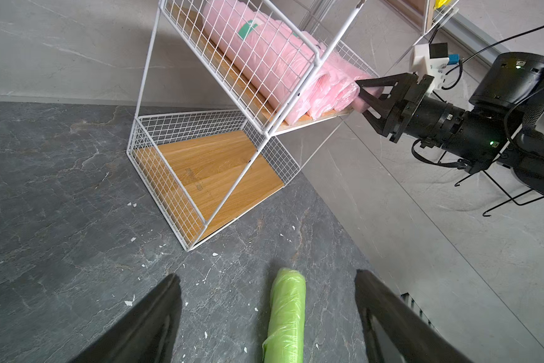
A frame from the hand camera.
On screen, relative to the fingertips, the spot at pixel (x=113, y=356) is lower.
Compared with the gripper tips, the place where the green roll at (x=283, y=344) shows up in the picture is lower.
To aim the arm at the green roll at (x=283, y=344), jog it 2 centimetres right and 24 centimetres down.
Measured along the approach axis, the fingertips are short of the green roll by 9 centimetres.
